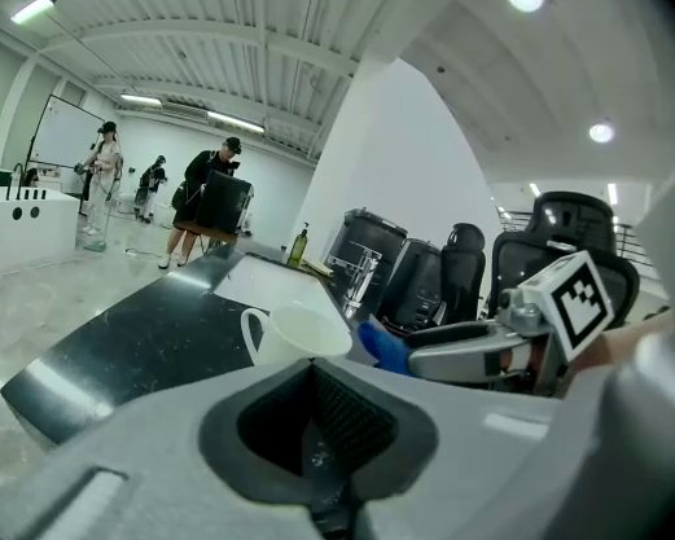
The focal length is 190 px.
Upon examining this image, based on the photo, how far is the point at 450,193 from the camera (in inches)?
115.83

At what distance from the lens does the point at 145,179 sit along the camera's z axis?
2.77 m

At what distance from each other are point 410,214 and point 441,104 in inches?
84.28

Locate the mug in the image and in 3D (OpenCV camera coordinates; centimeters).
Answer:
(297, 333), at (-4.1, 6.7, 19.6)

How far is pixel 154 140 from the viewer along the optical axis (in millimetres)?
2986

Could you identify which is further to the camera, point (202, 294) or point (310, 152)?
point (310, 152)

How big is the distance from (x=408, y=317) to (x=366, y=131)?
1.90 metres

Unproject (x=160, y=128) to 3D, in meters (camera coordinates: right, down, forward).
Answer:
(-4.212, -3.510, 2.965)

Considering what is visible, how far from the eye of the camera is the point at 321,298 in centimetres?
56.6

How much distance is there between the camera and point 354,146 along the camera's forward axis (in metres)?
1.36

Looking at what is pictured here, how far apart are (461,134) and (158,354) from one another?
4448 millimetres

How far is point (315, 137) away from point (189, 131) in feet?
10.37

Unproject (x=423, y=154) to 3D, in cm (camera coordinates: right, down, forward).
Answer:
(130.4, -169.6, 258.7)

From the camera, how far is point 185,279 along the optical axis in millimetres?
304

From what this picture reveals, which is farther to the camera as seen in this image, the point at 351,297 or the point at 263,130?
the point at 263,130

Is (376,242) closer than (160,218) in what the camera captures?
Yes

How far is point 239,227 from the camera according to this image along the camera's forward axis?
178.0 cm

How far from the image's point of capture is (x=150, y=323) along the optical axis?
6.61 inches

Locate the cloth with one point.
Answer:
(386,346)
